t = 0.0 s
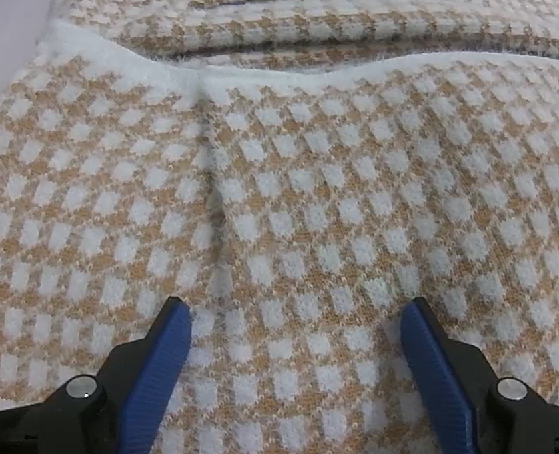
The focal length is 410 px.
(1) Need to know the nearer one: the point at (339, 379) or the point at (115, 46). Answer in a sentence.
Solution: Comparing the point at (339, 379) with the point at (115, 46), the nearer to the camera is the point at (339, 379).
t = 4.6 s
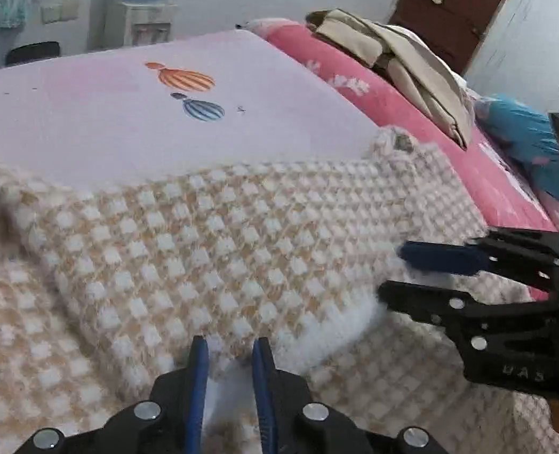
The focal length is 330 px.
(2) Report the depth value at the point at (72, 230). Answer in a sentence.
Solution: The point at (72, 230) appears at a camera distance of 11.6 cm.
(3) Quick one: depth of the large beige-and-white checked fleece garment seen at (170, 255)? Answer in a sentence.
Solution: The z-distance from the camera to the large beige-and-white checked fleece garment seen at (170, 255) is 12.9 cm.
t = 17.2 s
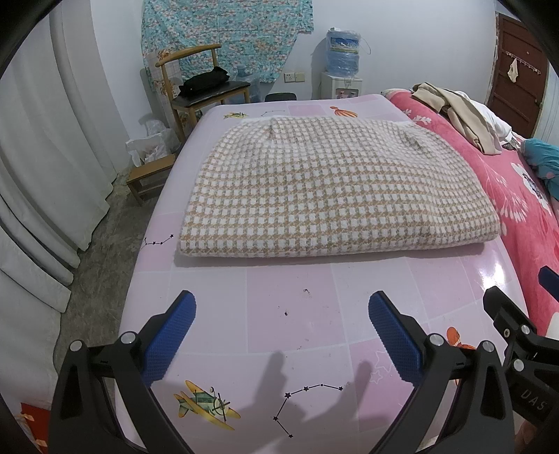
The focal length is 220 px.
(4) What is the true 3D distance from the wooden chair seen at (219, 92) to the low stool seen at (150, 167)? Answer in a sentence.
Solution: A straight line from the wooden chair seen at (219, 92) to the low stool seen at (150, 167) would be 54.2 cm long.
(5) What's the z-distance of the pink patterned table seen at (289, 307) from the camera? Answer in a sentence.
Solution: The z-distance from the camera to the pink patterned table seen at (289, 307) is 20.0 cm.
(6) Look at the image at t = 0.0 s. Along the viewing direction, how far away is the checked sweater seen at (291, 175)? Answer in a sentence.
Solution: Relative to the camera, the checked sweater seen at (291, 175) sits at a depth of 13.1 cm.
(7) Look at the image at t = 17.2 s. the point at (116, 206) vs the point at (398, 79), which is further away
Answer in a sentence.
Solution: Ranking the point at (116, 206) and the point at (398, 79) by depth, the farther comes out as the point at (398, 79).
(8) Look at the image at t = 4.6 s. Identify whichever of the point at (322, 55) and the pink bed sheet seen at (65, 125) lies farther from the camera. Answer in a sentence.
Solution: Seen from the camera, of the point at (322, 55) and the pink bed sheet seen at (65, 125) the further one is the point at (322, 55).
